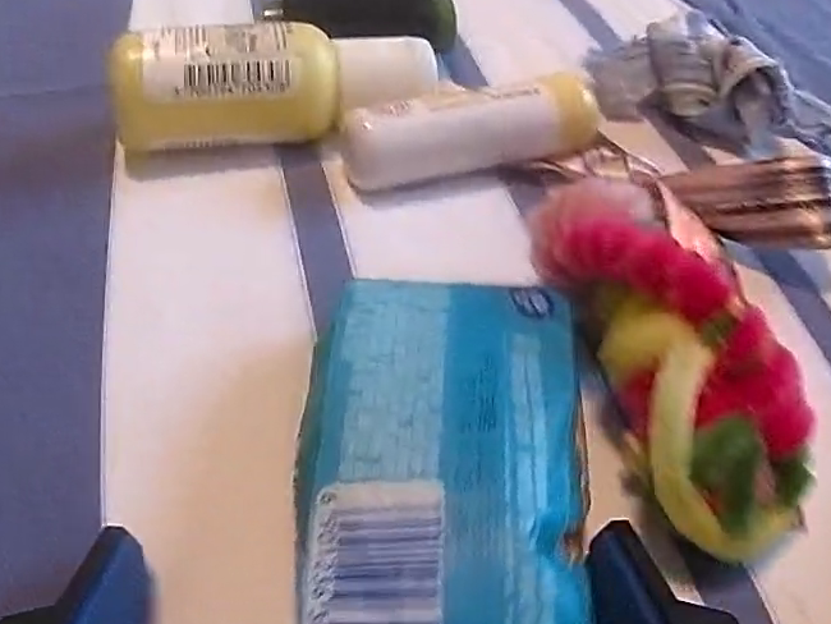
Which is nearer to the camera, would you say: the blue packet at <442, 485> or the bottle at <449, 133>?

Pretty sure it's the blue packet.

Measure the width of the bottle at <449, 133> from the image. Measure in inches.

Approximately 0.8 in.

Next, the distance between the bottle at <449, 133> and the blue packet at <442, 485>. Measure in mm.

Best guess: 99 mm.

